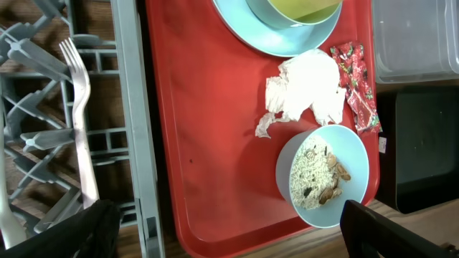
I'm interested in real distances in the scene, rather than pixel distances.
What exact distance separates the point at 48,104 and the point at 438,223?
0.624 meters

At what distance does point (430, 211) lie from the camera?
420mm

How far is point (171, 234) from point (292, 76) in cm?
21.9

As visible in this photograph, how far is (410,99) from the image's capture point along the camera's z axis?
1.248ft

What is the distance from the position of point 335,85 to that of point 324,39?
2.26 inches

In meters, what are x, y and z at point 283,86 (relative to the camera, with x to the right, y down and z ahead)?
(0.062, -0.050, 0.268)

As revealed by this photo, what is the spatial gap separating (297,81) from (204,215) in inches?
7.28

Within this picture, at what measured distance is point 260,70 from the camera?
0.277 m

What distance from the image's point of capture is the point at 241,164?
0.892ft

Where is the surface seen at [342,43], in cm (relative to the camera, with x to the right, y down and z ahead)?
(15.8, -12.1, 32.1)

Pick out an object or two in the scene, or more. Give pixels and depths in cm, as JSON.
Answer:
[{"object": "white fork", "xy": [80, 122], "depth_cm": 18.2}]

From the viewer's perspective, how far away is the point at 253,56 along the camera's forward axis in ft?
0.893

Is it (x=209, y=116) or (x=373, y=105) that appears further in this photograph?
(x=373, y=105)

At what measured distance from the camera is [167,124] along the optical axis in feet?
0.750

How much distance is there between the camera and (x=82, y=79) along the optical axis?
181 mm

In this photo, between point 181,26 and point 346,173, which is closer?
point 181,26

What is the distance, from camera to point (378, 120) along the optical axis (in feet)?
1.076

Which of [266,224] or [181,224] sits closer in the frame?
[181,224]
